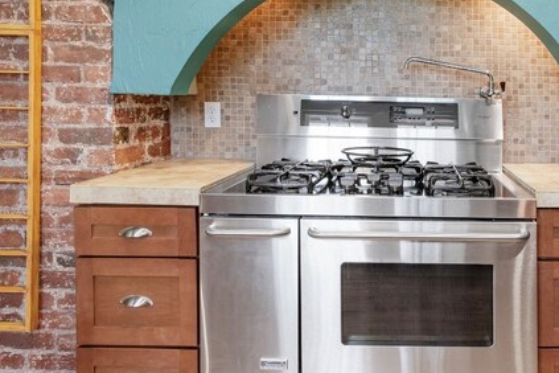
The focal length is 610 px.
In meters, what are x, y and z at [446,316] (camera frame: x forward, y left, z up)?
(1.85, -0.50, -0.39)

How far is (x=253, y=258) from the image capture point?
73.5 inches

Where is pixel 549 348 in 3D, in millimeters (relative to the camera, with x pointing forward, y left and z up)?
(1813, -803, -481)

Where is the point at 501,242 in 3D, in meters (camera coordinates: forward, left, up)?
(1.78, -0.65, -0.17)

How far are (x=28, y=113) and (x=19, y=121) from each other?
58 millimetres

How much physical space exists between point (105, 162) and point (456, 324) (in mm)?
1299

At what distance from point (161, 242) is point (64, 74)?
75 centimetres

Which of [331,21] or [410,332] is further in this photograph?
[331,21]

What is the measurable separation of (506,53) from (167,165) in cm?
148

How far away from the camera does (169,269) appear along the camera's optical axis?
1898 millimetres

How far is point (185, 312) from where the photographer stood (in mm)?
1904

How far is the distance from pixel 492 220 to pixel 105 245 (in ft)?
3.86

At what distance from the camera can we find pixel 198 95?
264cm

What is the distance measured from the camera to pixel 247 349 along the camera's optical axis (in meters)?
1.89

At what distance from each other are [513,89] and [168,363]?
173cm

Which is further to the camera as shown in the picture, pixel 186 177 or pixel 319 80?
pixel 319 80

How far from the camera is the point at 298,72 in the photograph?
258 cm

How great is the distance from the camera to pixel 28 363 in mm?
2271

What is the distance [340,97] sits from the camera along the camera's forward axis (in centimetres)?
250

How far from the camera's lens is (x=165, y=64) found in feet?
7.22
